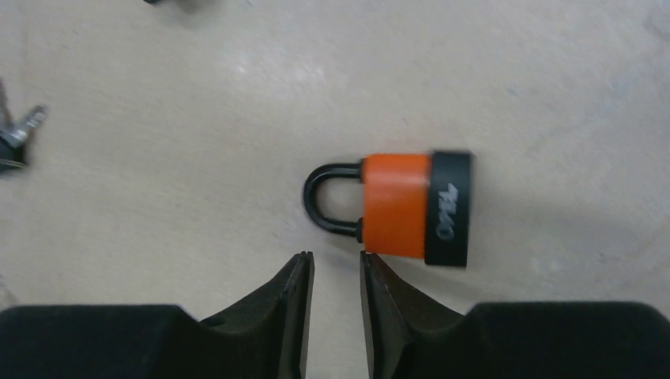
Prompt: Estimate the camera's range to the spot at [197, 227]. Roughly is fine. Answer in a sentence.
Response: Looking through the camera, the spot at [197, 227] is about 19 cm away.

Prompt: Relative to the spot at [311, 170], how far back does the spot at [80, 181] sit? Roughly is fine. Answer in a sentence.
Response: Compared with the spot at [311, 170], the spot at [80, 181] is farther from the lens by 4 cm.

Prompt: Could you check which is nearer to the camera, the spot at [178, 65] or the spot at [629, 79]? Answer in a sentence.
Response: Between the spot at [178, 65] and the spot at [629, 79], the lens is nearest to the spot at [629, 79].

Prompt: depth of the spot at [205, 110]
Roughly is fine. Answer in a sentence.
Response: The estimated depth of the spot at [205, 110] from the camera is 17 cm.

